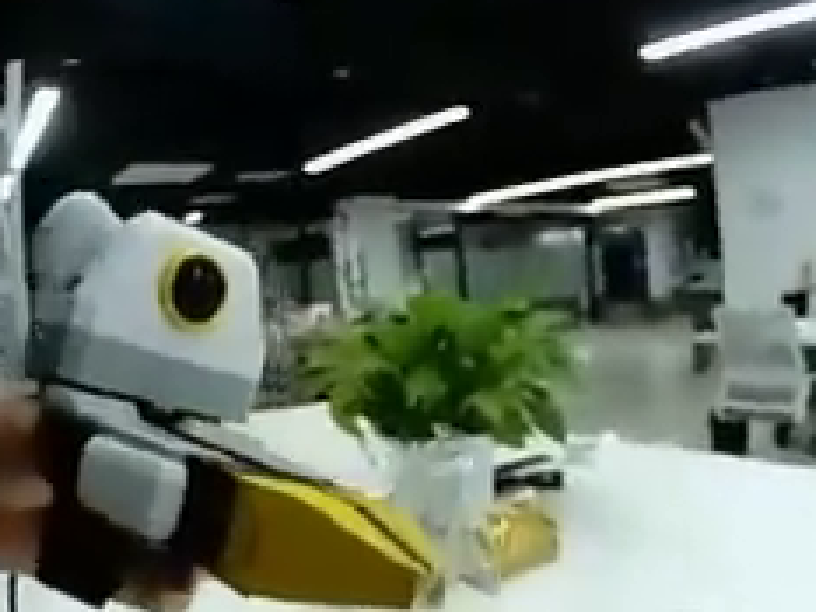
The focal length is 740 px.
The length of the green plant is what? Roughly is fine.

15 inches

Does the green plant measure wider than 3 inches across? Yes or no?

Yes

Along the viewing direction, how far away is the green plant? Roughly is fine.

37 inches

